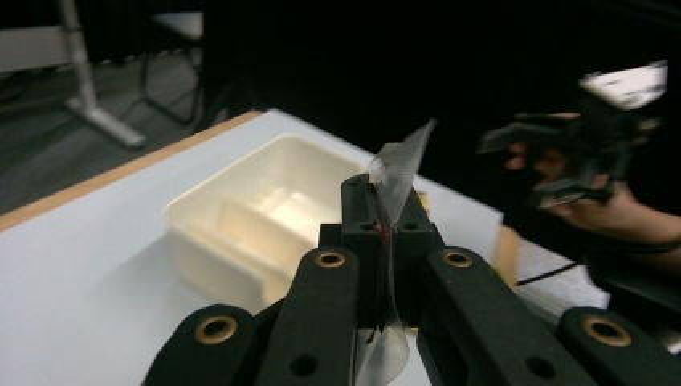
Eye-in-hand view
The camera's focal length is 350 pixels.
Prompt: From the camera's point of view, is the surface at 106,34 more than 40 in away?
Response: Yes.

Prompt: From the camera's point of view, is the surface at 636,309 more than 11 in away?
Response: Yes.

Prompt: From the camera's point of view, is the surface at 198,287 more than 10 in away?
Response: Yes.

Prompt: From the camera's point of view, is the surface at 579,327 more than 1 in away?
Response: Yes.

